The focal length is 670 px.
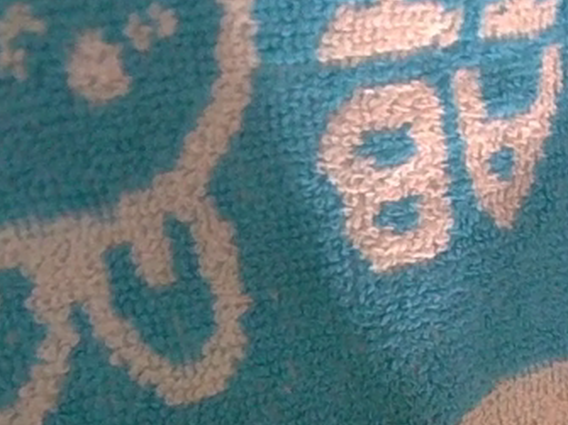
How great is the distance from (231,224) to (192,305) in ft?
0.038

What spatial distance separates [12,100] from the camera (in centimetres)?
8.4

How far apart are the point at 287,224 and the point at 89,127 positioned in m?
0.027

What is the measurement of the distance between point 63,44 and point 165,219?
24mm

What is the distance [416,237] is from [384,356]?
0.017 meters

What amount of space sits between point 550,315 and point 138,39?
68 millimetres

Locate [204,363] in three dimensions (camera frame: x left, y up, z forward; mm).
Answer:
(10, -20, 87)

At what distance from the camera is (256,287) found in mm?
88

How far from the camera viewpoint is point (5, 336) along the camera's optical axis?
84 mm

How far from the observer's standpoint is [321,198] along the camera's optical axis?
0.089 metres

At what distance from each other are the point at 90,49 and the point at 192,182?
20mm

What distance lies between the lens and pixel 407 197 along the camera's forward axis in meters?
0.090

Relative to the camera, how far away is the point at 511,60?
92 mm

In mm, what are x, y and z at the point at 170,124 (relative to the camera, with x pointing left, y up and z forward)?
(14, 11, 87)

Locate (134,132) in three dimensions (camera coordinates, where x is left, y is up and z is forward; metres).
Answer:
(0.018, 0.010, 0.086)

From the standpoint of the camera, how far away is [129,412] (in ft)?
0.282

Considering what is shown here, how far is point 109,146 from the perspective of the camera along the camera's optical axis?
8.6 centimetres

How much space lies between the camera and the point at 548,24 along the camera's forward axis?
3.65 inches
